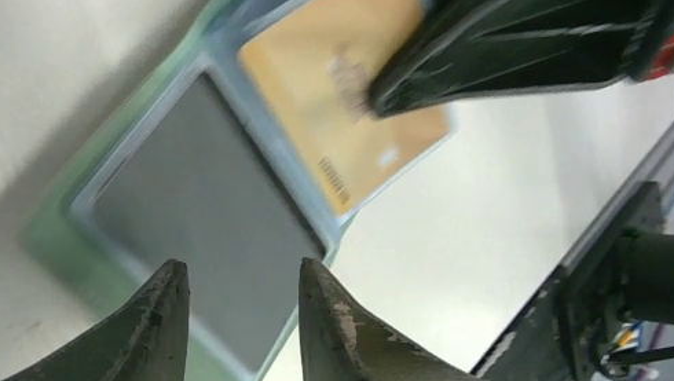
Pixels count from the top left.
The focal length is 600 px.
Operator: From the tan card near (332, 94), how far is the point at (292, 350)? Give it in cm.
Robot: The distance is about 9 centimetres.
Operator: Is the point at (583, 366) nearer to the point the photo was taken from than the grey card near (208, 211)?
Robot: Nope.
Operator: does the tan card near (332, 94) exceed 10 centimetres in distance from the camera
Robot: Yep.
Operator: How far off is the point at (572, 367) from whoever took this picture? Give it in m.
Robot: Looks like 0.40 metres.
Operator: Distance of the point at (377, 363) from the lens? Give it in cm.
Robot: Depth: 8 centimetres.
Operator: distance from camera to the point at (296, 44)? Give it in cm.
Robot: About 18 centimetres.
